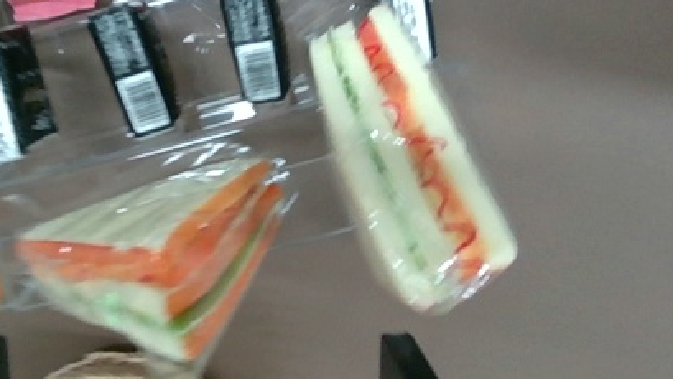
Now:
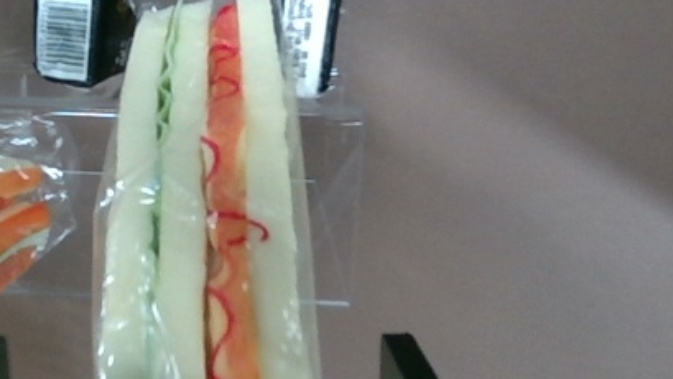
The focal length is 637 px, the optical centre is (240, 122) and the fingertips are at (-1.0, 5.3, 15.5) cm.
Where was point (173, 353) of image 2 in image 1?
[418, 219]
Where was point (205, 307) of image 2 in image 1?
[425, 193]
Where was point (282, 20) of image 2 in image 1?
[397, 20]
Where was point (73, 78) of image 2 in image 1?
[270, 97]
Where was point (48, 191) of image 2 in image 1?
[277, 174]
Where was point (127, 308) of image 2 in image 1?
[381, 205]
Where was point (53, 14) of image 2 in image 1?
[248, 59]
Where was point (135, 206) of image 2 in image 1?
[362, 151]
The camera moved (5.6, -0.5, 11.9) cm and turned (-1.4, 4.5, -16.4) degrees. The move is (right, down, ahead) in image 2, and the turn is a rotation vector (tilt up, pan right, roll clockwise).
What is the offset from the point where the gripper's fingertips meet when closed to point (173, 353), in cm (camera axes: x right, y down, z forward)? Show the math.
Same point in image 1: (418, 219)
Lens distortion: small
Corrected for the turn = (418, 219) rotated by (1.4, -4.5, 16.4) degrees = (334, 240)
Disparity in x = 334 - 173 = 161 px
Pixels from centre = 334 - 240 = 94 px
Depth = (focal length * move right - pixels from centre * move ahead) / disparity = (637 * 5.6 - 94 * 11.9) / 161 = (3567.2 - 1118.6) / 161 = 2448.6 / 161 = 15.2 cm
Right of the camera = (x - centre x) * depth / focal length = (173 - 240) * 15.2 / 637 = -1.6 cm
Down from the camera = (y - centre y) * depth / focal length = (353 - 122) * 15.2 / 637 = 5.5 cm
From the fingertips = (right, down, depth) - fingertips = (-1.6, 5.5, 15.2) - (-1.0, 5.3, 15.5) = (-0.6, 0.2, -0.3) cm
If I closed now, would that point be between the fingertips? yes
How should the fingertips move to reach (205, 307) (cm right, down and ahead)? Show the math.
Same point in image 1: (425, 193)
Lens distortion: small
Corrected for the turn = (425, 193) rotated by (1.4, -4.5, 16.4) degrees = (347, 218)
Disparity in x = 347 - 205 = 142 px
Pixels from centre = 347 - 240 = 107 px
Depth = (focal length * move right - pixels from centre * move ahead) / disparity = (637 * 5.6 - 107 * 11.9) / 142 = (3567.2 - 1273.3) / 142 = 2293.9 / 142 = 16.2 cm
Right of the camera = (x - centre x) * depth / focal length = (205 - 240) * 16.2 / 637 = -0.9 cm
Down from the camera = (y - centre y) * depth / focal length = (307 - 122) * 16.2 / 637 = 4.7 cm
From the fingertips = (right, down, depth) - fingertips = (-0.9, 4.7, 16.2) - (-1.0, 5.3, 15.5) = (0.1, -0.6, 0.7) cm
If I closed now, would that point be between the fingertips? maybe
